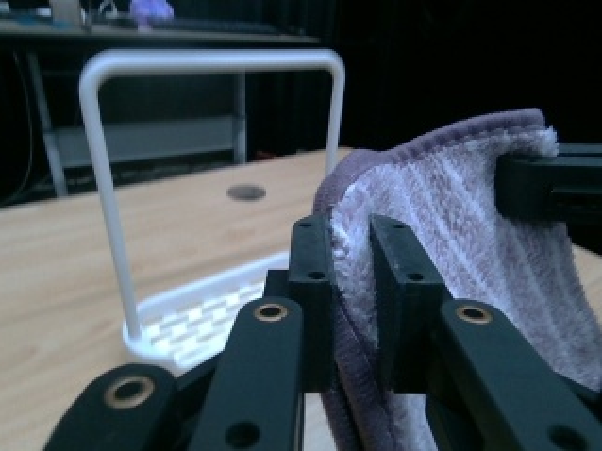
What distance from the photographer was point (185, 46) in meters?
1.09

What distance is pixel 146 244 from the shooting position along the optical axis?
15.81 inches

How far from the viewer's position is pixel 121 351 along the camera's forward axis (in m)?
0.28

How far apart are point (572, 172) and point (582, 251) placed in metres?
0.40

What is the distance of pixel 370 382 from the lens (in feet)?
0.27

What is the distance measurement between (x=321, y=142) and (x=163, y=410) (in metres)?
2.73

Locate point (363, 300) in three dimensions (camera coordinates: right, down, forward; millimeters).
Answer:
(14, 17, 91)

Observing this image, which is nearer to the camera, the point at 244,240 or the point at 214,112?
the point at 244,240

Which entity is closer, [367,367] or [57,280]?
[367,367]

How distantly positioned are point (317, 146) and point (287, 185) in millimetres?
2218

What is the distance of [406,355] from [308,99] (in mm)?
2561

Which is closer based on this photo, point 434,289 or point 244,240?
point 434,289

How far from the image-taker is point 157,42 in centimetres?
105.9

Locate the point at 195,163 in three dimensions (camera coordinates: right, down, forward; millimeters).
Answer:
(-572, -338, 2223)

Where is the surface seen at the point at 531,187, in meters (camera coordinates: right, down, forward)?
(0.082, -0.013, 0.143)

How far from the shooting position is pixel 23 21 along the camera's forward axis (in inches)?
43.66

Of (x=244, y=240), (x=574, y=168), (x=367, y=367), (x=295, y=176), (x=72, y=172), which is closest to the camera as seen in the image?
(x=367, y=367)

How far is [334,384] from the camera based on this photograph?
8.3 centimetres

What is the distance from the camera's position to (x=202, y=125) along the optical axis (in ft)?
5.87

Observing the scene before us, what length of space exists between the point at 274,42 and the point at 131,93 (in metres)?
0.82

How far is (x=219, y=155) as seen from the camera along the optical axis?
2.27 metres

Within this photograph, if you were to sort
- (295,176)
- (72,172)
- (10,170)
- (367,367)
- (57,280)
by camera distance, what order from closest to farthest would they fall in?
(367,367), (57,280), (295,176), (10,170), (72,172)

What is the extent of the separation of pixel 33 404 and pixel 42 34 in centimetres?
95.0
